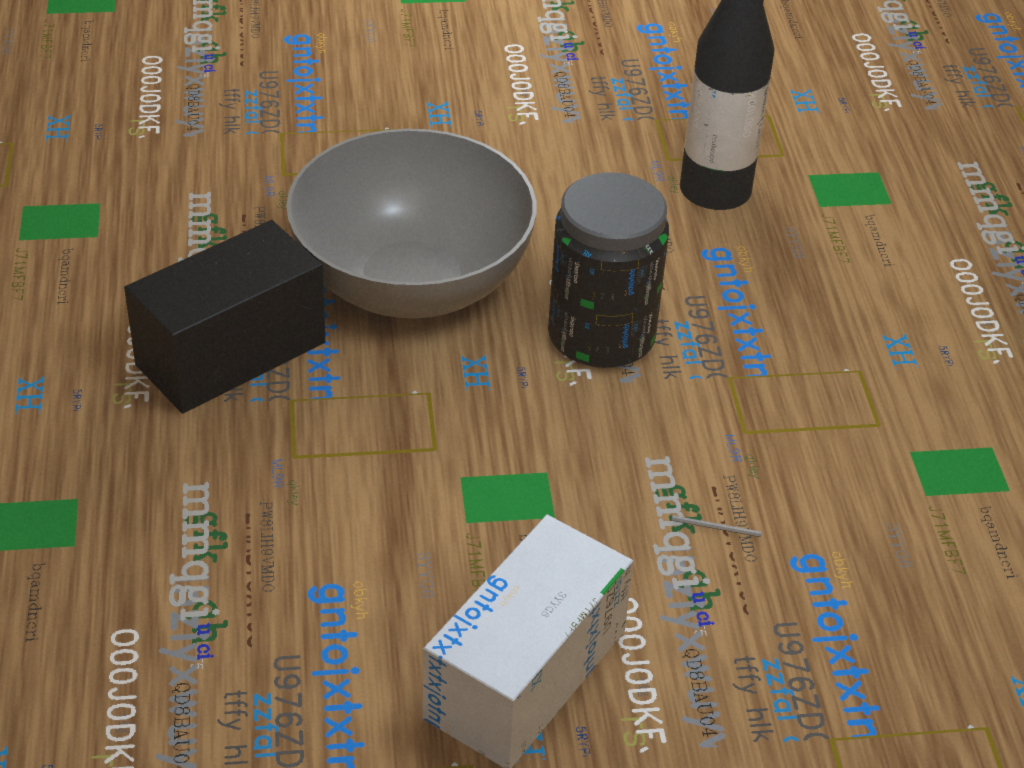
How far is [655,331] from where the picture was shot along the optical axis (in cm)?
137.3

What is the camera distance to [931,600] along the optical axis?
1221 mm

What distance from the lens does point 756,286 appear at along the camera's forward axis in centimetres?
144.3

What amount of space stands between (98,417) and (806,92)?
0.70 metres

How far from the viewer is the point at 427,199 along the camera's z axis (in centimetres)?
147.0

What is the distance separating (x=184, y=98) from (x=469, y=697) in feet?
2.33

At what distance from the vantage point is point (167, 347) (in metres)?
1.28

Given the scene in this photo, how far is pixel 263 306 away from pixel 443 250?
0.20 m

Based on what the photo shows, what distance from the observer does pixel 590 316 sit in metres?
1.33

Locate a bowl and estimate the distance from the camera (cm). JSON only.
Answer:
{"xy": [412, 220], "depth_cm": 146.9}

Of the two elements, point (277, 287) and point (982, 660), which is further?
point (277, 287)

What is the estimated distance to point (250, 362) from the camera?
1.33 m

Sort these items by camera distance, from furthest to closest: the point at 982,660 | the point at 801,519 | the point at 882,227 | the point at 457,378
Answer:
1. the point at 882,227
2. the point at 457,378
3. the point at 801,519
4. the point at 982,660

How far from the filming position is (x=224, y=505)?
125.8cm

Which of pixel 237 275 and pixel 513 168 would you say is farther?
pixel 513 168

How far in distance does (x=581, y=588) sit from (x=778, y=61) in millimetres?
711

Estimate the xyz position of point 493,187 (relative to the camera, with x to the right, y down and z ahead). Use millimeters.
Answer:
(-14, -154, 1448)

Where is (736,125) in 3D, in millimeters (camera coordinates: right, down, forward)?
(176, -203, 1451)
